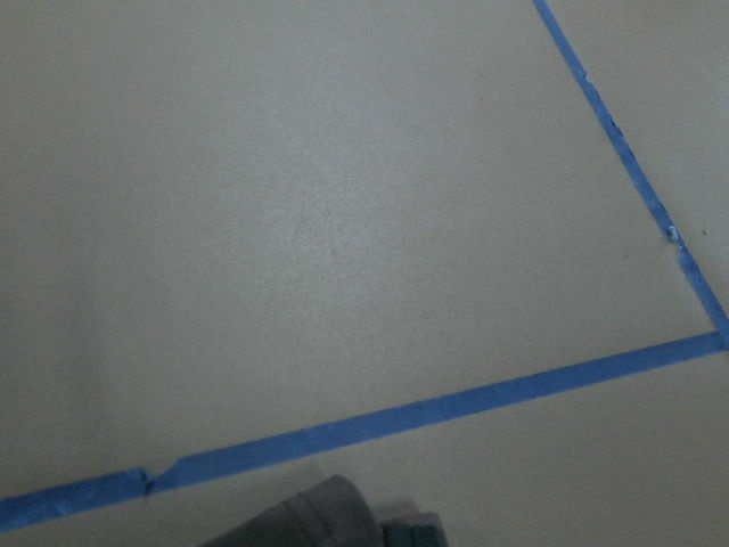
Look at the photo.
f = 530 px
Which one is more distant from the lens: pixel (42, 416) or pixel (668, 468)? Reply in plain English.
The more distant is pixel (668, 468).
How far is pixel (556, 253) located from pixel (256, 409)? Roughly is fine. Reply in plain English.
About 16 cm, straight-line.
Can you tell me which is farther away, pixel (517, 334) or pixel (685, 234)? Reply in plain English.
Pixel (685, 234) is deeper.
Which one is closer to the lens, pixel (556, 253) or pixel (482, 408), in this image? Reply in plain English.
It looks like pixel (482, 408) is nearer.
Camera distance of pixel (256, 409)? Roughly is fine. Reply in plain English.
Somewhere near 20 cm.
